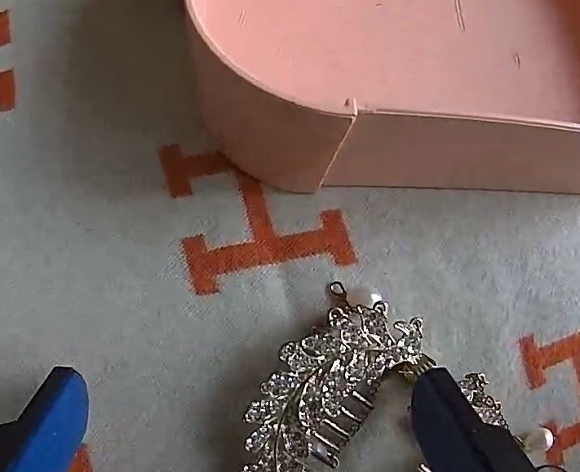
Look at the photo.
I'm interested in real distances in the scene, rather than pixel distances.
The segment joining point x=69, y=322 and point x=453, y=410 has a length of 97 millimetres.
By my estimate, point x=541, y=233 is 145 millimetres from the camera.
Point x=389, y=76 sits 150 millimetres from the camera.
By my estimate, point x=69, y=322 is 123 millimetres from the camera.
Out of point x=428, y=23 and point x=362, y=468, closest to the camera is point x=362, y=468.
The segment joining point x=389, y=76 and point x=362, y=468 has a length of 115 millimetres.
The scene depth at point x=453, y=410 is 92 millimetres.
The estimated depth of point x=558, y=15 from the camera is 167 millimetres.
